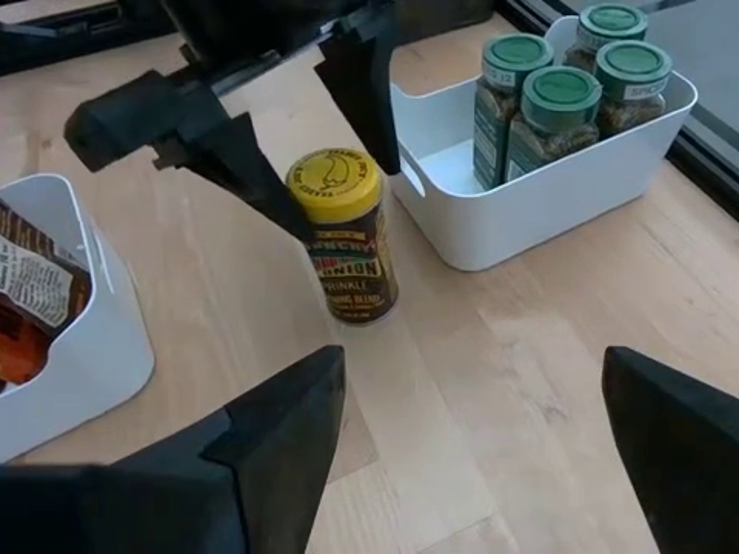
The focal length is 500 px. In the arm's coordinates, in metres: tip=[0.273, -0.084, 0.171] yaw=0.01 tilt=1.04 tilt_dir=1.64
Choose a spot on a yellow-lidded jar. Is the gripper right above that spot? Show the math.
Yellow-lidded jar: pixel (334, 177)
Spot straight below the gripper: (485, 537)
Gap right in the image ~ -0.065 m
Gap up in the image ~ 0.144 m
Image right, in the arm's axes = (cos(yaw), sin(yaw)) = (cos(0.01), sin(0.01)) = (1.000, 0.010)
Image up, in the arm's axes = (-sin(yaw), cos(yaw)) = (-0.010, 1.000)
Move = gap right * image right + gap up * image up = -0.065 * (1.000, 0.010) + 0.144 * (-0.010, 1.000) = (-0.066, 0.143) m
New position = tip + move = (0.273, -0.084) + (-0.066, 0.143) = (0.207, 0.059) m
Distance to move = sqrt((-0.066)**2 + 0.143**2) = 0.157 m
Lined up (within 0.02 m)? 0.157 >= 0.02, so no
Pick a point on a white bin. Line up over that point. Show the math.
White bin: pixel (481, 225)
Spot straight below the gripper: (485, 537)
Gap right in the image ~ 0.009 m
Gap up in the image ~ 0.160 m
Image right, in the arm's axes = (cos(yaw), sin(yaw)) = (cos(0.01), sin(0.01)) = (1.000, 0.010)
Image up, in the arm's axes = (-sin(yaw), cos(yaw)) = (-0.010, 1.000)
Move = gap right * image right + gap up * image up = 0.009 * (1.000, 0.010) + 0.160 * (-0.010, 1.000) = (0.007, 0.160) m
New position = tip + move = (0.273, -0.084) + (0.007, 0.160) = (0.280, 0.076) m
Distance to move = sqrt(0.007**2 + 0.160**2) = 0.160 m
Lined up to begin with (within 0.02 m)? 0.160 >= 0.02, so no
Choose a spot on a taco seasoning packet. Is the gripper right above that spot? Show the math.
Taco seasoning packet: pixel (13, 285)
Spot straight below the gripper: (485, 537)
Gap right in the image ~ -0.231 m
Gap up in the image ~ 0.100 m
Image right, in the arm's axes = (cos(yaw), sin(yaw)) = (cos(0.01), sin(0.01)) = (1.000, 0.010)
Image up, in the arm's axes = (-sin(yaw), cos(yaw)) = (-0.010, 1.000)
Move = gap right * image right + gap up * image up = -0.231 * (1.000, 0.010) + 0.100 * (-0.010, 1.000) = (-0.232, 0.098) m
New position = tip + move = (0.273, -0.084) + (-0.232, 0.098) = (0.041, 0.014) m
Distance to move = sqrt((-0.232)**2 + 0.098**2) = 0.252 m
Lined up (within 0.02 m)? 0.252 >= 0.02, so no
